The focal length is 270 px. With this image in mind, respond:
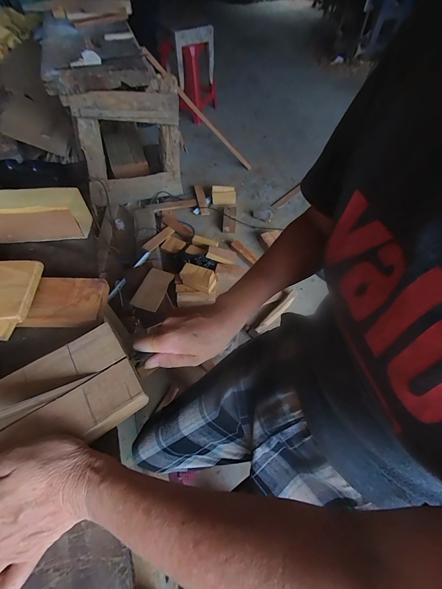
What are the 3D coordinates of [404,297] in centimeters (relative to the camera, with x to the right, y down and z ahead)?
(11.5, 0.2, 16.8)

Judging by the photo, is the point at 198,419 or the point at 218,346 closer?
the point at 218,346

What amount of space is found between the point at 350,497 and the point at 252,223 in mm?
1364

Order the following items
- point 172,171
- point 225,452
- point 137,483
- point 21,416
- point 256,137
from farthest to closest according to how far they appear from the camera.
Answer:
point 256,137 > point 172,171 > point 225,452 > point 21,416 > point 137,483

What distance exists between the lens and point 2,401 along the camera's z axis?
10.43 inches

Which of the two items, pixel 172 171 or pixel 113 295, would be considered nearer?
pixel 113 295

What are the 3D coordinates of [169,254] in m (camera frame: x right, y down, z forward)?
(-0.268, -0.204, 1.380)

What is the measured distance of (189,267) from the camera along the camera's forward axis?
1.19 metres

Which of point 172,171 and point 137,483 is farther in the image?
point 172,171

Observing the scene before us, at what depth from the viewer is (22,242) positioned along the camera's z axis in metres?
0.42

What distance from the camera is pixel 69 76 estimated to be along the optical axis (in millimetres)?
1063

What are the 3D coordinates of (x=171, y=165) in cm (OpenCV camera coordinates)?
(-27.2, -71.3, 147.7)

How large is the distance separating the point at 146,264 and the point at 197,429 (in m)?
0.96

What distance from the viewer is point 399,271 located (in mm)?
184

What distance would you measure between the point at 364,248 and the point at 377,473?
0.23m

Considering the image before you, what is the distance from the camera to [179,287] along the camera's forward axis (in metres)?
1.21

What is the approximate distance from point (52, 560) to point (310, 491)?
11.64 inches

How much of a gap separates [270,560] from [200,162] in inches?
80.72

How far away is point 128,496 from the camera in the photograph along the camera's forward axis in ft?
0.65

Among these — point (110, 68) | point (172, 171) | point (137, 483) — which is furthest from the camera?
point (172, 171)

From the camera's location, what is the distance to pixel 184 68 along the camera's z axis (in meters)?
1.86

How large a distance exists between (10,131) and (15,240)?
1239 millimetres

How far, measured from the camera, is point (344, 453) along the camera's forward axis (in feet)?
0.94
